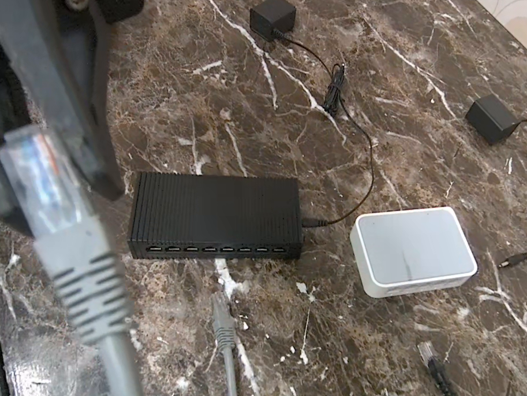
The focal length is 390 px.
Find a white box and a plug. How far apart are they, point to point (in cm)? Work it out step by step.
White box: at (411, 251), depth ~ 34.6 cm
Plug: at (273, 14), depth ~ 47.3 cm
Difference across the image ~ 30.0 cm
Depth difference = 47.3 - 34.6 = 12.7 cm
Straight-line distance = sqrt(difference across the image**2 + depth difference**2) = sqrt(30.0**2 + 12.7**2) = 32.6 cm
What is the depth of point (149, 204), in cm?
31.9
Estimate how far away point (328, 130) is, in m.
0.430
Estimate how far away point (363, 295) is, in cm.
34.3
